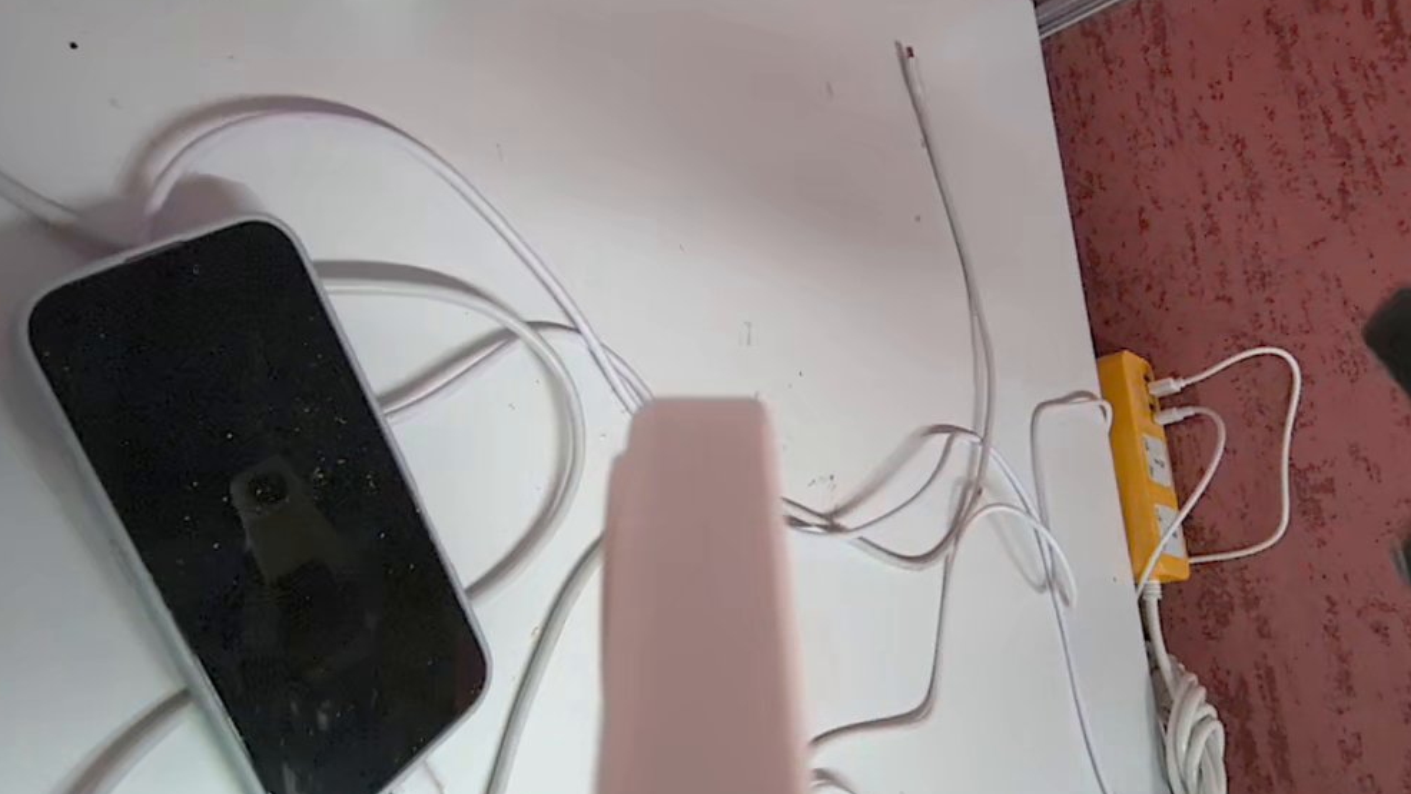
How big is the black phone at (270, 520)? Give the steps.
Physical span ~ 14.9 cm
Edge pixels: (137, 251), (397, 775)
Span in the image = sqrt((397 - 137)**2 + (775 - 251)**2) = 585 px
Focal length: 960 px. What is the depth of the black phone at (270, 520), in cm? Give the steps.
Distance from the camera = focal length * physical span / span in the image = 960 * 14.9 / 585 = 24.5 cm
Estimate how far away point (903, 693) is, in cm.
46.1
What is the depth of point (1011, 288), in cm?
63.9
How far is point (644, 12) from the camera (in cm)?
43.3
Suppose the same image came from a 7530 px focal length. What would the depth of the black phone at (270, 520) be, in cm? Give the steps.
Distance from the camera = focal length * physical span / span in the image = 7530 * 14.9 / 585 = 191.8 cm
